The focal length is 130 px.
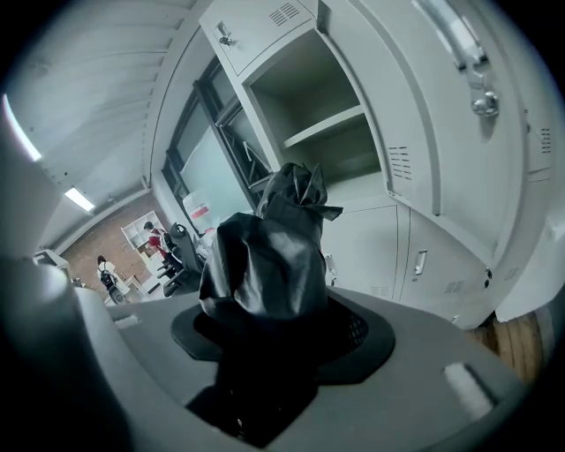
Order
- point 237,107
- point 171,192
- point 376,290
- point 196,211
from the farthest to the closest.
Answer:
point 171,192
point 196,211
point 237,107
point 376,290

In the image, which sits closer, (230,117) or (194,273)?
(230,117)

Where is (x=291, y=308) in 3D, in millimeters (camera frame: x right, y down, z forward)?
(5, 49, 69)

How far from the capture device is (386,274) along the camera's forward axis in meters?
0.359

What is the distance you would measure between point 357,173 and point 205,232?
147.4 cm

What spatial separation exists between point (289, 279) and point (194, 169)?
2600 mm

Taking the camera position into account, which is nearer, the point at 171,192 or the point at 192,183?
the point at 192,183

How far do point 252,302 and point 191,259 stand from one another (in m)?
1.649

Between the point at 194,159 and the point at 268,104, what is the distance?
84.20 inches

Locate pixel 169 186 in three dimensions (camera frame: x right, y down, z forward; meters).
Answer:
(-3.108, -0.982, 2.917)

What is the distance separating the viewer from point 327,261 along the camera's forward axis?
0.454 meters

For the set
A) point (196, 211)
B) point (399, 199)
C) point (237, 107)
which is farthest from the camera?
point (196, 211)

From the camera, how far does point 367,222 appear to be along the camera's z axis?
0.315 meters

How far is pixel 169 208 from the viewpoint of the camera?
2.933m

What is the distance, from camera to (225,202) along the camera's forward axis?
192.3cm

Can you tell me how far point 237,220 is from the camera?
8.3cm

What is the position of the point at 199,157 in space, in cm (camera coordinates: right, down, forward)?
(-127.2, -99.7, 172.9)

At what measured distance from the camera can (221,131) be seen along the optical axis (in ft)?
4.041

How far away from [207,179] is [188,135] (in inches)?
33.79

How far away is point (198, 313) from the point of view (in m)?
0.061

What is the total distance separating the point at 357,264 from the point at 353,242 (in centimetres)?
9.2

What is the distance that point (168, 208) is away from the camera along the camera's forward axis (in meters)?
2.991

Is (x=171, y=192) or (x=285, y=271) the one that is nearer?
(x=285, y=271)
